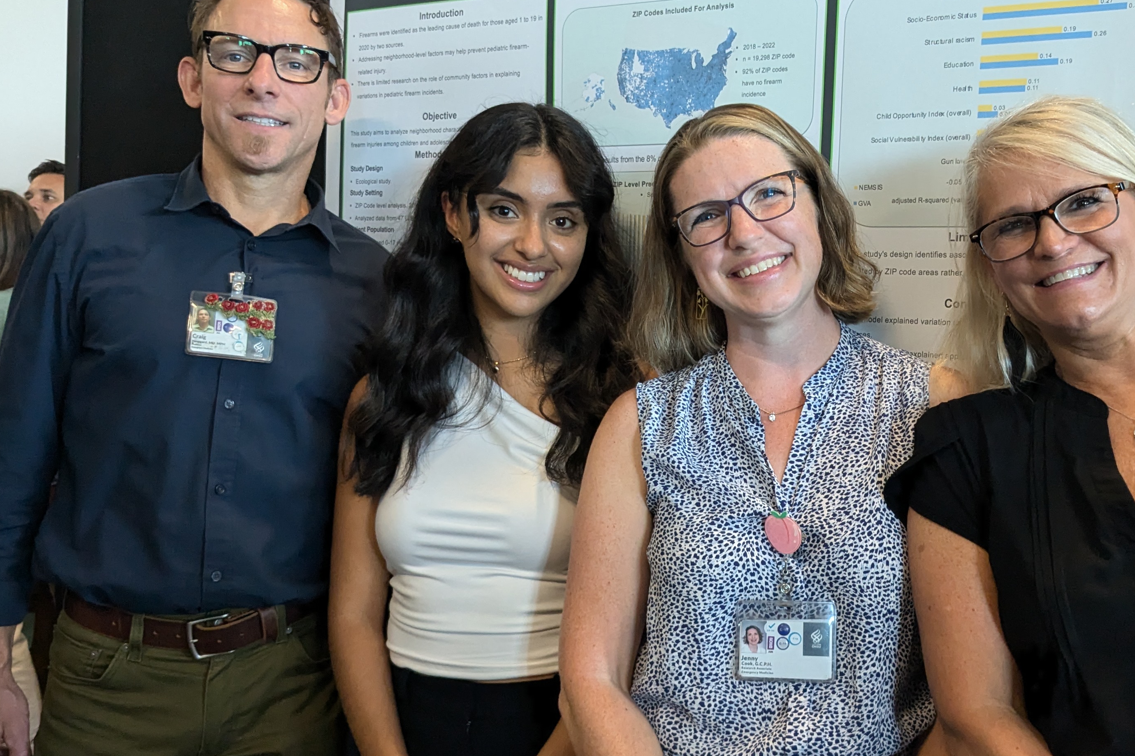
What's the depth of the point at (145,363) in this frame (cm)? Reply in plain English. 143.3 cm or so.
Please tell me the depth of the lanyard with id badge @ (784,623) as seen from the camera. Answer in cm. Reply in plain English. Looks like 115.9 cm.
Is the point at (350,372) nearer the camera than the point at (1072,491), or is it the reverse? Reply in plain English. The closer one is the point at (1072,491).
